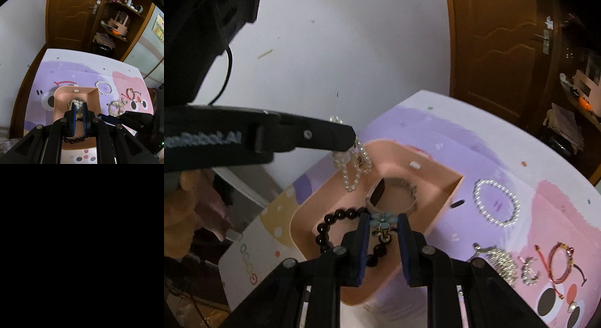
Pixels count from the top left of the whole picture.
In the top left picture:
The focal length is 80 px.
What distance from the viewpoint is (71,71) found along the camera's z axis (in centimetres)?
31.7

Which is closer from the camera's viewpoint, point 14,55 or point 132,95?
point 132,95

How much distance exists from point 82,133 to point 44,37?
1615mm

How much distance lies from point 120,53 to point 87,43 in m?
0.76

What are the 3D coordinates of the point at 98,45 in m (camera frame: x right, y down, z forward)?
(0.265, -0.563, 1.083)

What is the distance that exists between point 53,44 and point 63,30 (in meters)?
0.38

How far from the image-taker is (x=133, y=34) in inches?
25.07

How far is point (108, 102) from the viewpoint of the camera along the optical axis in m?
0.28

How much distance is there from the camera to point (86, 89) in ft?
0.80

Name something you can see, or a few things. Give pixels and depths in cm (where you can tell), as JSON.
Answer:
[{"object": "red cord bracelet", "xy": [130, 93]}, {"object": "brown wooden door", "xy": [70, 21], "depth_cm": 104.1}, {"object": "desk", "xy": [78, 65], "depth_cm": 34.5}]

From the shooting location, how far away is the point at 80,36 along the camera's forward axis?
131.0 centimetres

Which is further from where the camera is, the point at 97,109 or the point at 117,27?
the point at 117,27

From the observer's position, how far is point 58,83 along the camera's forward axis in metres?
0.27

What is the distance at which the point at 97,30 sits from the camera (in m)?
1.17

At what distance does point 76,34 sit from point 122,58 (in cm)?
93.8

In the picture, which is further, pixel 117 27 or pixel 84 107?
pixel 117 27

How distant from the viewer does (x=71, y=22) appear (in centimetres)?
105.6

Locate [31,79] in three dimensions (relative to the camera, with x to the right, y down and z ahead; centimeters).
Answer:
(-72.0, -4.1, 94.4)
